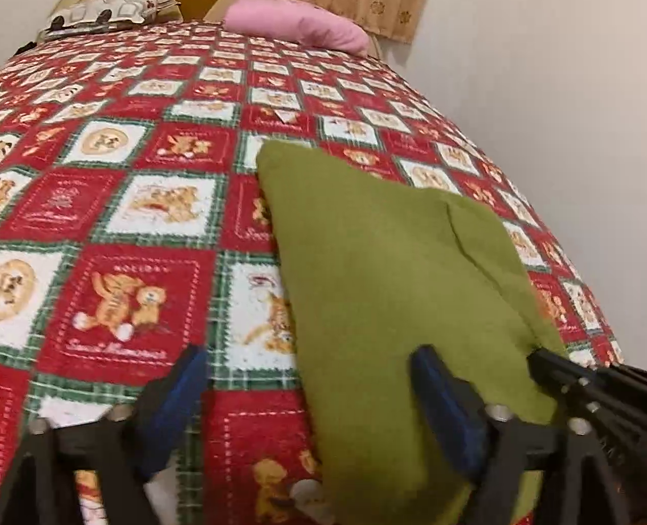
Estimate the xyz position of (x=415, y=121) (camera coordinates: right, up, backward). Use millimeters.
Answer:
(189, 286, -568)

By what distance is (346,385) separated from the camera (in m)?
0.129

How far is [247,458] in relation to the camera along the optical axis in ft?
0.366

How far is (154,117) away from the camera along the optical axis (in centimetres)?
29.3

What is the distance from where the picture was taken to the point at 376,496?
0.098m

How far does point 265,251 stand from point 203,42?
832mm

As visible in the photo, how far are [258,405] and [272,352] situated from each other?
30 millimetres

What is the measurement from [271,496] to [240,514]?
0.052ft

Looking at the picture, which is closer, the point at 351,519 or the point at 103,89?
the point at 351,519

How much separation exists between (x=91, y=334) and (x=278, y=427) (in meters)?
0.104

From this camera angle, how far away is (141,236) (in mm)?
175

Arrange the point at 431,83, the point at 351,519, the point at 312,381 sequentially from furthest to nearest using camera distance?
the point at 431,83, the point at 312,381, the point at 351,519

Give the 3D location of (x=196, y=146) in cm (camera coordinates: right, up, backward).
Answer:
(-12.1, 11.3, -26.9)

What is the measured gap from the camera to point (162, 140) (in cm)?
26.2

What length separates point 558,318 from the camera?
0.265m

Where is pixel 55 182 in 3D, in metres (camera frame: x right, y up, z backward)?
(-0.217, 0.067, -0.179)

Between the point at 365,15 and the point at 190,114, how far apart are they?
144.7cm

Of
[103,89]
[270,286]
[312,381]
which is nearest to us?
[312,381]

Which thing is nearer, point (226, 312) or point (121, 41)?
point (226, 312)

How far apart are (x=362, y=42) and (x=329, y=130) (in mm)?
897

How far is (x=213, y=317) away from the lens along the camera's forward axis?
15.5 cm

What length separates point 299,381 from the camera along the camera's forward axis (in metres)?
0.147

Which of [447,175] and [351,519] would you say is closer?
[351,519]
